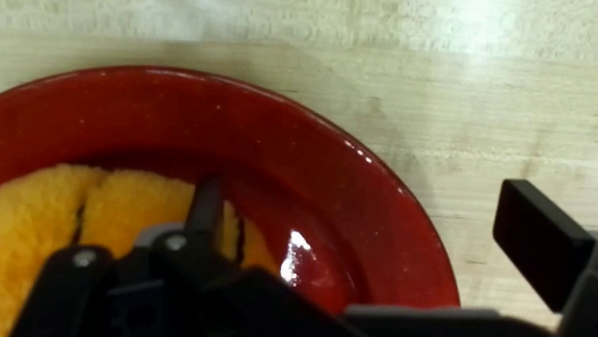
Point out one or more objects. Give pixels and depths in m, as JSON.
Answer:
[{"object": "red plate", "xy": [156, 106], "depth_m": 0.179}]

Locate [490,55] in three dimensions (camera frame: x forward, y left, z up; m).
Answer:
(0.194, -0.074, 0.044)

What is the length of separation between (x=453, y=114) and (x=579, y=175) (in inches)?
2.46

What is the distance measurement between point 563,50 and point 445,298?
4.24 inches

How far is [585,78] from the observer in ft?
0.654

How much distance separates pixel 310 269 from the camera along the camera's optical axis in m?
0.223

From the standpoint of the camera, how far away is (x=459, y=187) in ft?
0.714

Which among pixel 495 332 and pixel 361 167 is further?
pixel 361 167

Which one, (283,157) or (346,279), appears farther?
(346,279)

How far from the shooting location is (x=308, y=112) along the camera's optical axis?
0.181 m

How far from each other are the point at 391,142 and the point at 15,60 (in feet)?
0.509

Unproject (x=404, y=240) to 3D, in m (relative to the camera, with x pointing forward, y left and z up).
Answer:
(0.199, -0.041, -0.028)

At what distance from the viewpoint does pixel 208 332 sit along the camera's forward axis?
9.7cm

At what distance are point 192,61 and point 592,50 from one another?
6.09 inches

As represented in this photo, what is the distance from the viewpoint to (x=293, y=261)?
0.222m

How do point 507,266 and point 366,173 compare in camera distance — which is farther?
point 507,266

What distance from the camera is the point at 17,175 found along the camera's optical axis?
7.36 inches

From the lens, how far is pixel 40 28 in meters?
0.184
